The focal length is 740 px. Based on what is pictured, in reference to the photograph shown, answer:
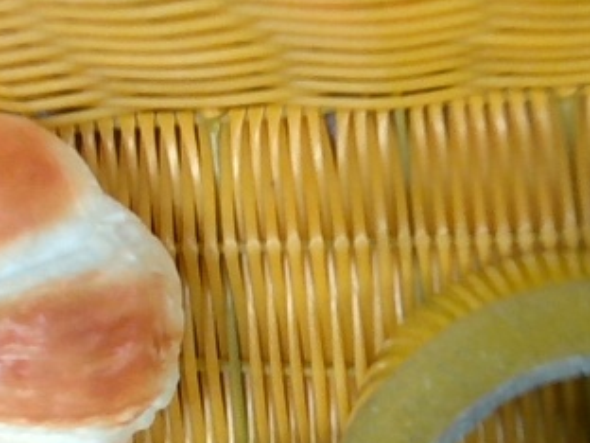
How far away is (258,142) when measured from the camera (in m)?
0.190

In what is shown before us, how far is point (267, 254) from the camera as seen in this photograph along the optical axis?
192 mm

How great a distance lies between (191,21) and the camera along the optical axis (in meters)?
0.160

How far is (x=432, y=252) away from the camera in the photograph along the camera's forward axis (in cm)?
18.5

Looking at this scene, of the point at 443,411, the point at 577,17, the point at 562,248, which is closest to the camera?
the point at 443,411

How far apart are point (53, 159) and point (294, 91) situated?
56mm

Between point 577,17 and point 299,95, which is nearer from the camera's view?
point 577,17

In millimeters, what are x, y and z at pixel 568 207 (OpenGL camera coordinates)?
(68, 4, -177)

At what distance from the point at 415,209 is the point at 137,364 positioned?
0.076 metres

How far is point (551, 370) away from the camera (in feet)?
0.411

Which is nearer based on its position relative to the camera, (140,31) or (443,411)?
(443,411)

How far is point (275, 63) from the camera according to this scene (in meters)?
0.171

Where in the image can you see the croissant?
(21,318)

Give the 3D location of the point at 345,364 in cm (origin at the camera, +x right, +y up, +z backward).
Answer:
(1.3, -3.7, -19.0)

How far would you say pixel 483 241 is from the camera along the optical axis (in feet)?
0.596

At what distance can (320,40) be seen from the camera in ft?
0.531

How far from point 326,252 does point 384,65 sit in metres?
0.049

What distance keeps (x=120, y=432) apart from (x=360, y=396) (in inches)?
2.09
